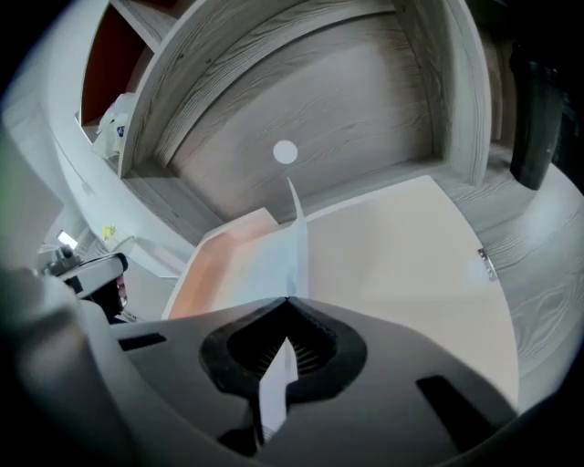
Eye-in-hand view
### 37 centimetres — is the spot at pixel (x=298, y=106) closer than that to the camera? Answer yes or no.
Yes

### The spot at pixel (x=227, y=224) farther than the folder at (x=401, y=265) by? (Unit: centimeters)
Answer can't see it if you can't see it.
18.4

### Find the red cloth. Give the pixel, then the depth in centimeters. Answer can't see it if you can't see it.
can't see it

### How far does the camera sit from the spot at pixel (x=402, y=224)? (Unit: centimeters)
15.4

